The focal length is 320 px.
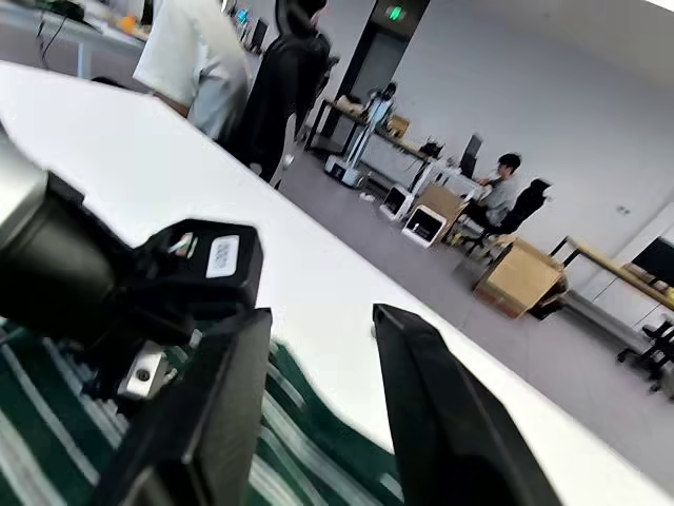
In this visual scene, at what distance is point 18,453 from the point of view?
0.160 m

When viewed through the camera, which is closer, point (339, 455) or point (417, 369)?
point (417, 369)

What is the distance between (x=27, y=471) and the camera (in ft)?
0.512

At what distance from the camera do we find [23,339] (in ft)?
0.656

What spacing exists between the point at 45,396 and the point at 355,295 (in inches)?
12.51

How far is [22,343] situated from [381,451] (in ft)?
0.845

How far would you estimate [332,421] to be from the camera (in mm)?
256

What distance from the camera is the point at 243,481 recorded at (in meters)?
0.069

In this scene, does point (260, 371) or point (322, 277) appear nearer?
point (260, 371)

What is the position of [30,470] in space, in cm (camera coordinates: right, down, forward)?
(-15.4, 9.8, 15.7)

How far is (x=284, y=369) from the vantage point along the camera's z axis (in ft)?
0.901

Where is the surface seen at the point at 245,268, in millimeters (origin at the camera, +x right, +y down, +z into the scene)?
(-42, -4, 153)

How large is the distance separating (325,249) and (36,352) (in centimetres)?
35.9

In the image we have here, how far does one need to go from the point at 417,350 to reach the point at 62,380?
22.4 centimetres

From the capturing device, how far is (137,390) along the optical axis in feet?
0.569

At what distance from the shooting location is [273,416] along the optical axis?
23.8 centimetres

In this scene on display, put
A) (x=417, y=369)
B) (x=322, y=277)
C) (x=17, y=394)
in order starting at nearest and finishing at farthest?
(x=417, y=369) → (x=17, y=394) → (x=322, y=277)

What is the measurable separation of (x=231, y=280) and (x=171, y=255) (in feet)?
0.132

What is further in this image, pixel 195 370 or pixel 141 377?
pixel 141 377

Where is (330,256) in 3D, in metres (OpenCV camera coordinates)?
(-0.005, -0.032, 0.486)

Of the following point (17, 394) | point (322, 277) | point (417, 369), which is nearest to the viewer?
point (417, 369)

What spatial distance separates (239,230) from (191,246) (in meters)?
0.026

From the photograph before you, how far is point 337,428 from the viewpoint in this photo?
0.827 feet
